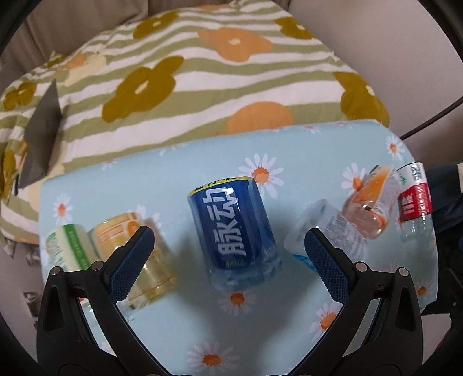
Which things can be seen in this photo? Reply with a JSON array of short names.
["blue can", "green and cream can", "yellow and cream can", "silvery-white can", "orange-pink can", "red and silver can", "flower-patterned tablecloth", "cream fabric with tan and brown shapes", "black gripper fingers"]
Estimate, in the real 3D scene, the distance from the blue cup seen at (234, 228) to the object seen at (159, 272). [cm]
7.8
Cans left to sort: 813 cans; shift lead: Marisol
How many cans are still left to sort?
There are 813 cans left to sort.
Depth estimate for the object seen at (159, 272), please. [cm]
12.8
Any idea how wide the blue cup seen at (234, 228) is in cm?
5.8
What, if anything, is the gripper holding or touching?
The gripper does not appear to be holding anything.
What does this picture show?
A gripper with black fingers is over a light blue, flower-patterned tablecloth where several can-like objects of different colours are lying, with a cream, tan and brown patterned fabric behind them.
